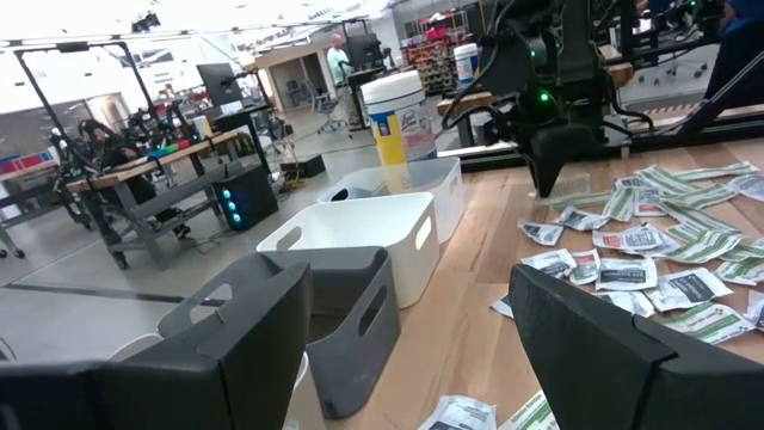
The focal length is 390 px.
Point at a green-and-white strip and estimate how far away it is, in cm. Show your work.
Location: (709, 196)
Opposite edges: (675, 205), (731, 190)
Apparent size = √((731 - 675)² + (205 - 190)²) = 58 px
Physical size ≈ 6.9 cm
Depth = focal length × physical size / apparent size = 390 × 6.9 / 58 = 46.4 cm
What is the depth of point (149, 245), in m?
3.079
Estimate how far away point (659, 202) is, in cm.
47.4
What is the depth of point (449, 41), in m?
5.187
